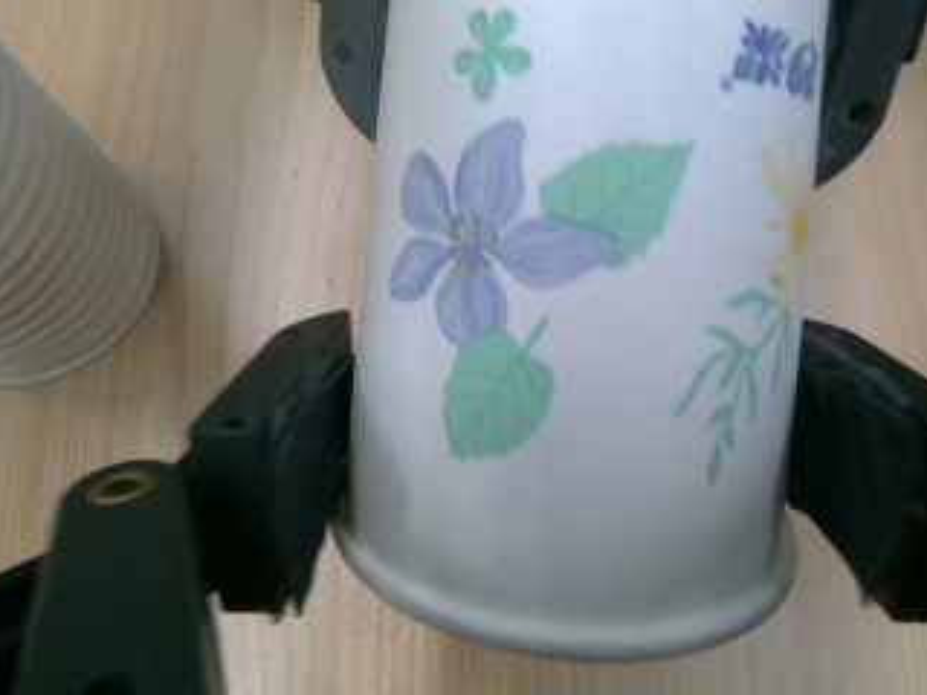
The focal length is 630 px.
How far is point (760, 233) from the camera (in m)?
0.069
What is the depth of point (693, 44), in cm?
6.2
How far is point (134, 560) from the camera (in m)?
0.056
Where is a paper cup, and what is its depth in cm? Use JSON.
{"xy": [560, 522], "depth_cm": 7.0}
